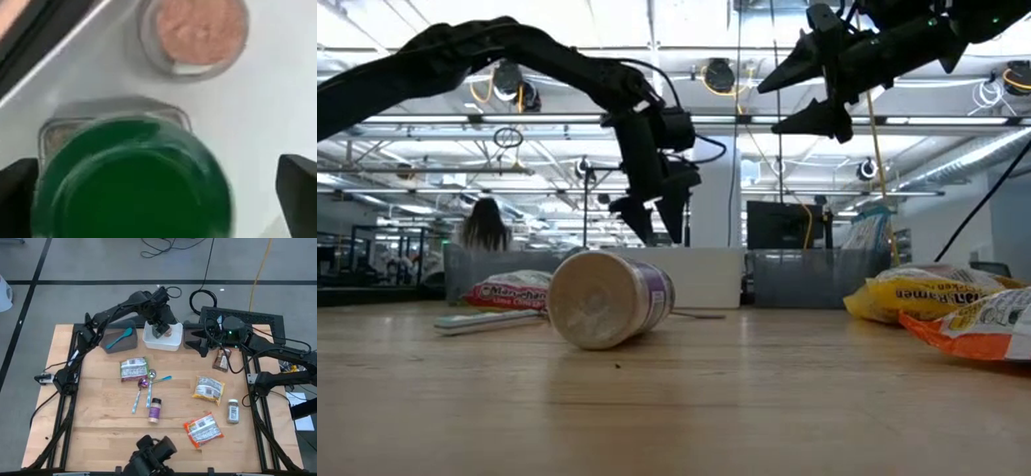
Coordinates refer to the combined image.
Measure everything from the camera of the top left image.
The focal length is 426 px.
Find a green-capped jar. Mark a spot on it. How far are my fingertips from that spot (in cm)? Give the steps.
Where the fingertips would meet: at (155, 169), depth ≈ 11.0 cm
Green-capped jar: at (132, 216), depth ≈ 8.8 cm
Forward = object depth − fingertip depth = 8.8 − 11.0 = -2.2 cm
Right of the fingertips ≈ -0.7 cm
Down from the fingertips ≈ 0.6 cm
Distance = √(forward² + right² + down²) = √((-2.2)² + (-0.7)² + 0.6²) = 2.4 cm
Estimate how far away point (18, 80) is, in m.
0.173
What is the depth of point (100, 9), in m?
0.140
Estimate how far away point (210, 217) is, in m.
0.089
